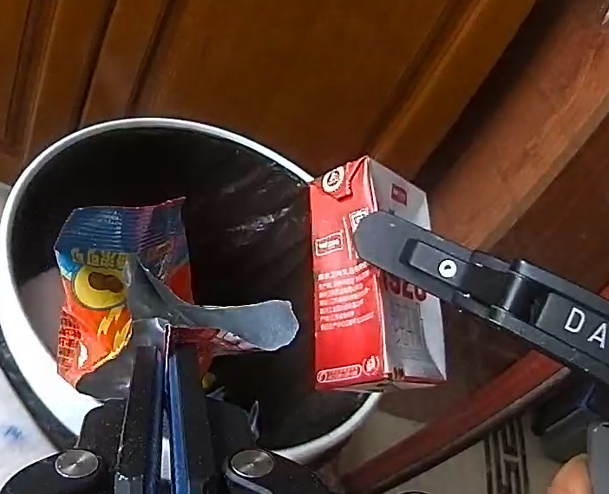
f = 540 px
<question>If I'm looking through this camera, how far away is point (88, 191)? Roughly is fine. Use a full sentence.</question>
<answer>The z-distance from the camera to point (88, 191) is 265 millimetres.</answer>
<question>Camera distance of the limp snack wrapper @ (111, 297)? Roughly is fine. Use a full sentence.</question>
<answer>The limp snack wrapper @ (111, 297) is at a depth of 132 millimetres.</answer>
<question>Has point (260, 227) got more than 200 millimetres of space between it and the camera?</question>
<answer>Yep</answer>
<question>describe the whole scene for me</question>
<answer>A round bin with a white rim and dark lining sits in front of brown wood paneling. A colorful snack wrapper is at the gripper jaws over the bin, and a red and white carton is by another black gripper on the right. Part of a tiled floor shows at the lower right.</answer>
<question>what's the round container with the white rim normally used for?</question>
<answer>It's normally used for collecting trash.</answer>
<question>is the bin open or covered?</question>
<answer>It's open, with no lid over the top.</answer>
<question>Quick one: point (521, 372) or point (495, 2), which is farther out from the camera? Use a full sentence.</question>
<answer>Out of point (495, 2) and point (521, 372), the one further from the camera is point (495, 2).</answer>
